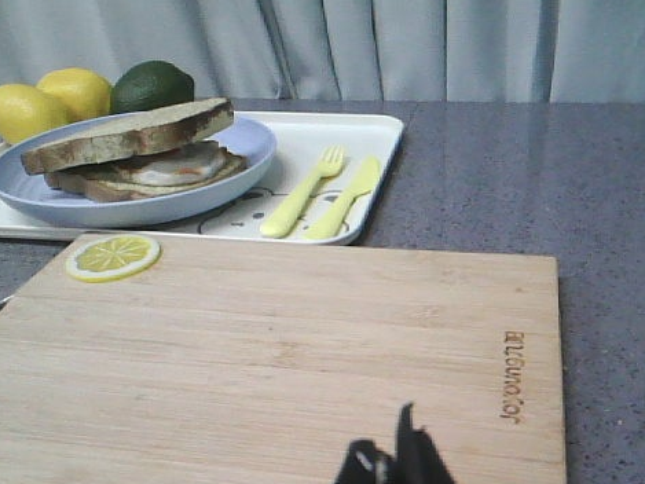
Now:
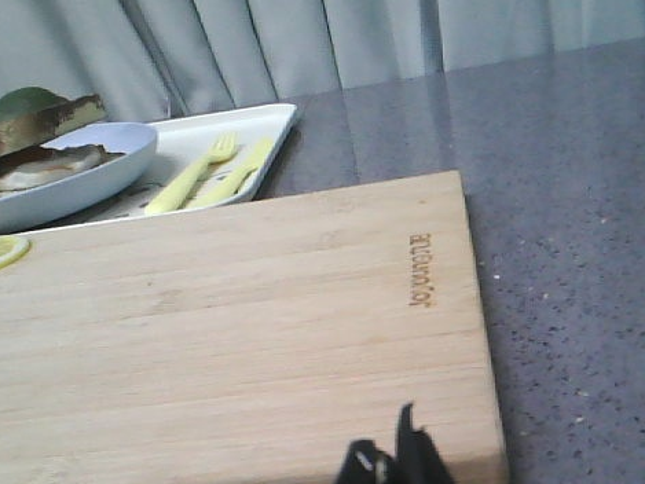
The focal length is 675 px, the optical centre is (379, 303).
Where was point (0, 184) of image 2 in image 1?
[135, 178]
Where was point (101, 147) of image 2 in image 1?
[224, 150]
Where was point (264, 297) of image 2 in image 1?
[372, 372]
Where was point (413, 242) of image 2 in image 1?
[507, 340]
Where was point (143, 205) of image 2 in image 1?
[257, 216]
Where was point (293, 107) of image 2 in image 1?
[401, 124]
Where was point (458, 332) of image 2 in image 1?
[542, 460]
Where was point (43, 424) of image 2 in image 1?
[187, 468]
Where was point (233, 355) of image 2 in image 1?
[345, 434]
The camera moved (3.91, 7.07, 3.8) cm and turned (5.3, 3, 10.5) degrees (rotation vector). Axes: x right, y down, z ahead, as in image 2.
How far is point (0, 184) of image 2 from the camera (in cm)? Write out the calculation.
In image 1: (135, 178)
Lens distortion: small
Corrected for the turn = (135, 178) rotated by (-5.3, -3, -10.5) degrees = (84, 289)
Shift in y = 289 − 184 = 105 px
Pixels from centre = 289 − 303 = -14 px
Depth = (focal length × move down − pixels from centre × move ahead) / shift = (675 × 7.07 − (-14) × 3.8) / 105 = (4772.25 − (-53.2)) / 105 = 4825.45 / 105 = 46.0 cm
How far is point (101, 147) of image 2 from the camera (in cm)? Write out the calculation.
In image 1: (224, 150)
Lens distortion: small
Corrected for the turn = (224, 150) rotated by (-5.3, -3, -10.5) degrees = (169, 246)
Shift in y = 246 − 147 = 99 px
Pixels from centre = 246 − 303 = -57 px
Depth = (focal length × move down − pixels from centre × move ahead) / shift = (675 × 7.07 − (-57) × 3.8) / 99 = (4772.25 − (-216.6)) / 99 = 4988.85 / 99 = 50.4 cm
